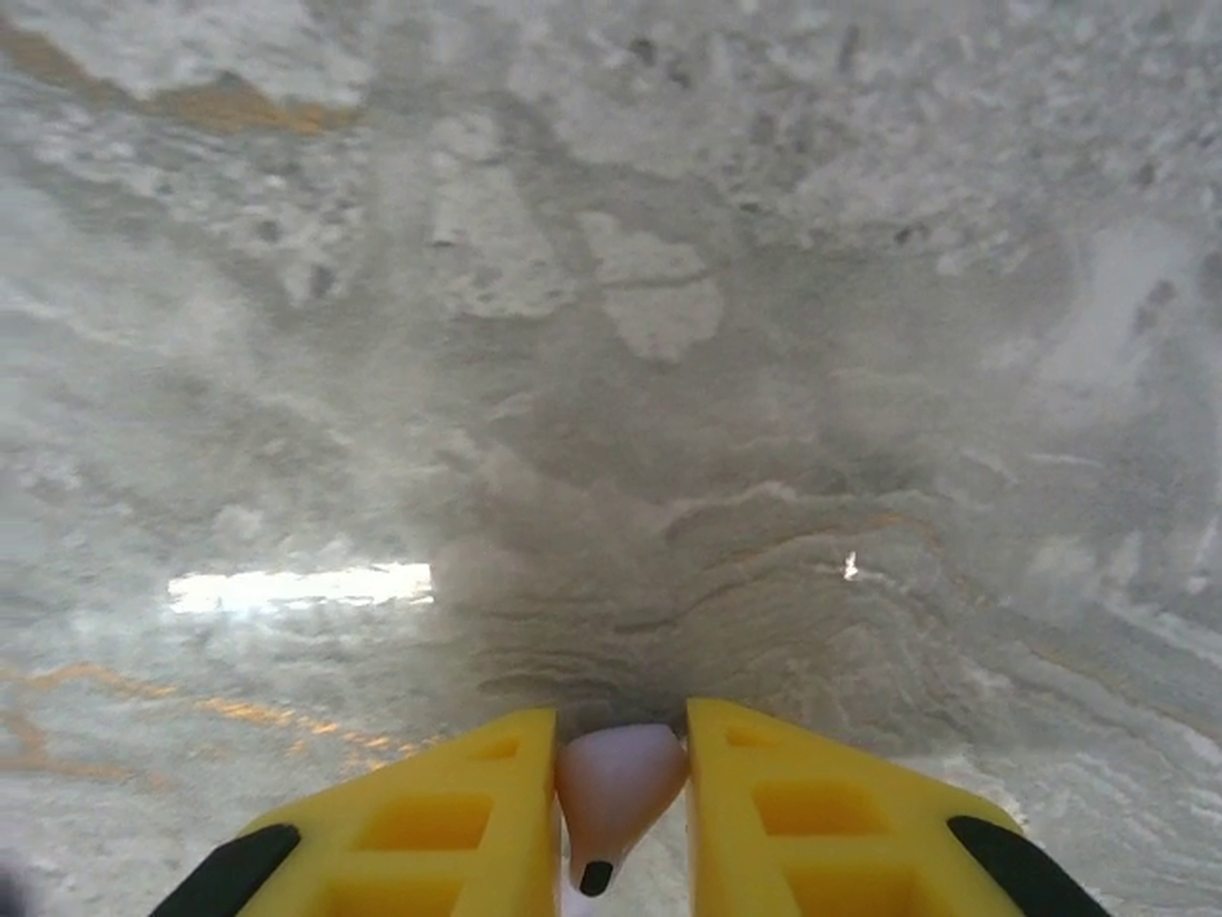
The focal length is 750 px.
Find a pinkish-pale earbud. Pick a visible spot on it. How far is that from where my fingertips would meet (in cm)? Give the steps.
Where the fingertips would meet: pixel (622, 741), depth ≈ 9.4 cm
Pinkish-pale earbud: pixel (615, 782), depth ≈ 8.5 cm
Forward = object depth - fingertip depth = 8.5 - 9.4 = -0.9 cm
Right of the fingertips ≈ -0.1 cm
Down from the fingertips ≈ 0.2 cm
Straight-line distance = √(forward² + right² + down²) = √((-0.9)² + (-0.1)² + 0.2²) = 0.9 cm
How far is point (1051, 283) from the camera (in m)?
0.074
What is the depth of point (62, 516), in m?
0.087
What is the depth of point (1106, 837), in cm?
10.0
